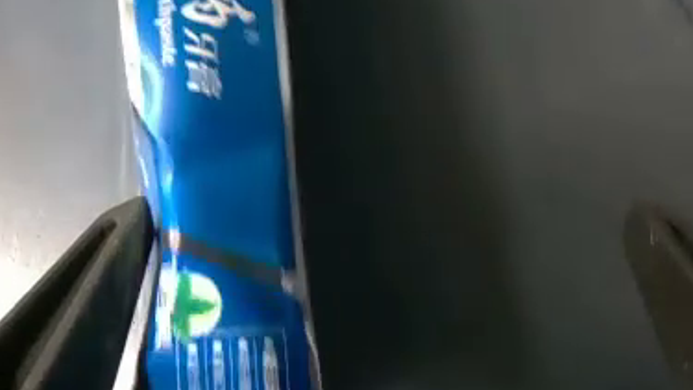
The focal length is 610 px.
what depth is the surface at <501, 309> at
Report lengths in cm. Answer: ~17.1 cm
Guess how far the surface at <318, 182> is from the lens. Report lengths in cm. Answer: ~17.6 cm
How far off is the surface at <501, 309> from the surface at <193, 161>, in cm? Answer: ~9.7 cm
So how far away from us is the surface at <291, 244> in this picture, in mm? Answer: ~119 mm
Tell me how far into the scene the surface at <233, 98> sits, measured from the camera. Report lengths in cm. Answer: ~12.4 cm
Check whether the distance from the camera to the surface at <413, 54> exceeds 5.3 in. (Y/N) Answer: Y
